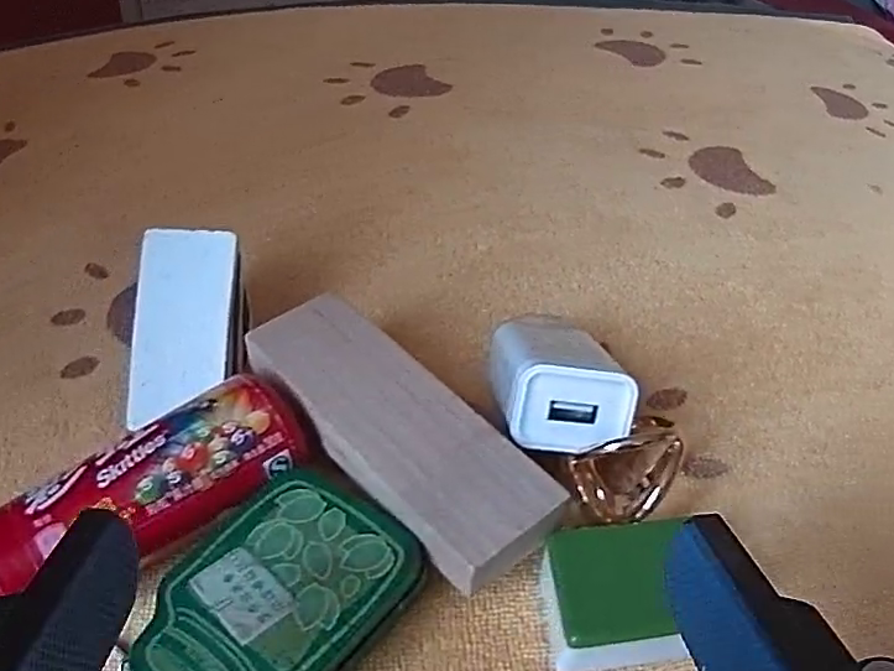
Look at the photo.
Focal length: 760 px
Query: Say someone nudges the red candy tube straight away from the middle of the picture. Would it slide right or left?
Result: Left
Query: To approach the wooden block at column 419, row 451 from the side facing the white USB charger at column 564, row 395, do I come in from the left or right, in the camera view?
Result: Right
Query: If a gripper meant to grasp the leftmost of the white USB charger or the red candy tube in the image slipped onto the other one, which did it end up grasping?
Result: The white USB charger
